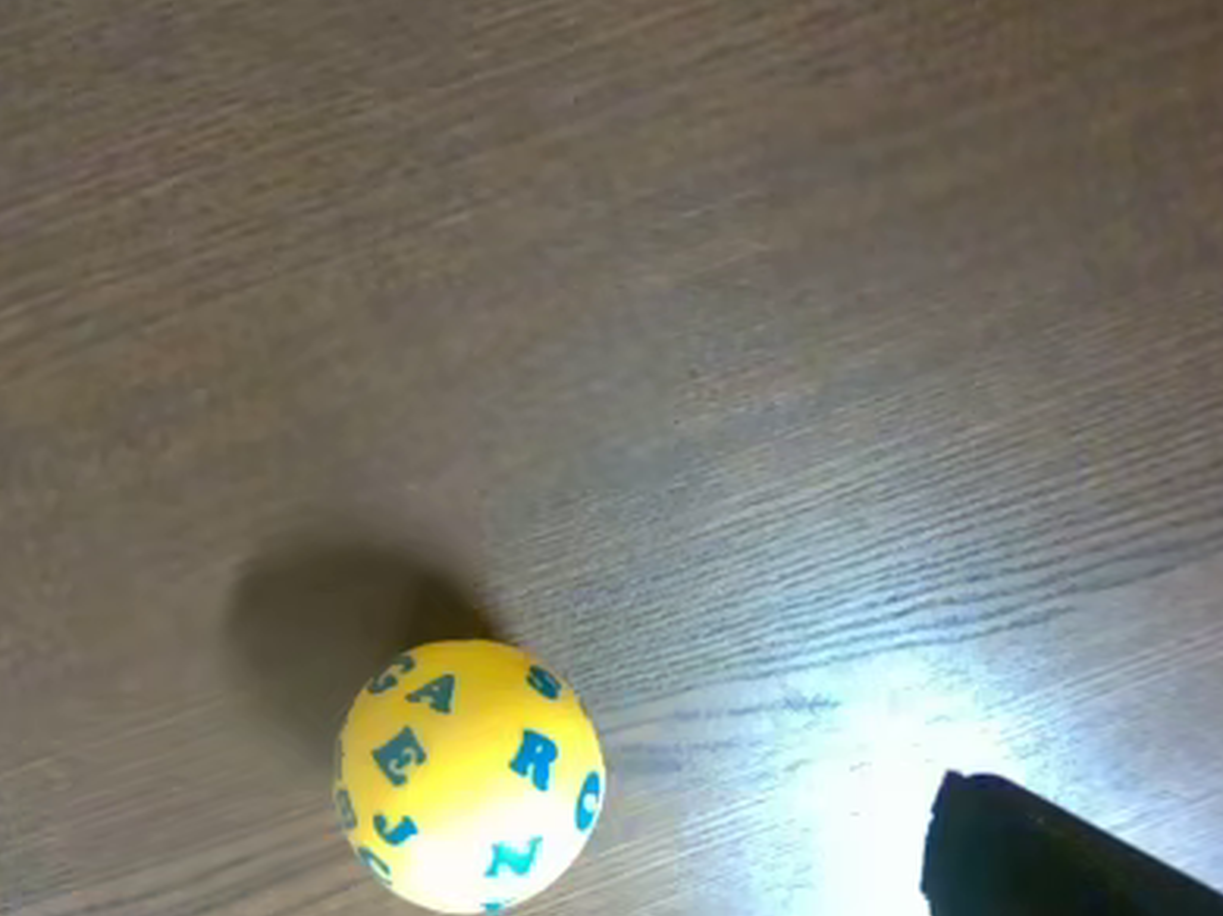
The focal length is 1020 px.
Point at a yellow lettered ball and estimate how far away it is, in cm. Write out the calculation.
Position in the image: (468, 766)
Edges: (470, 641), (470, 911)
Size in the image = 911 - 641 = 270 px
Actual size ~ 6.0 cm
Depth = focal length * actual size / size in the image = 1020 * 6.0 / 270 = 22.7 cm
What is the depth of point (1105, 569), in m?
0.30
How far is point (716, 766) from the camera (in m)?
0.30
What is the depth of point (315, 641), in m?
0.28
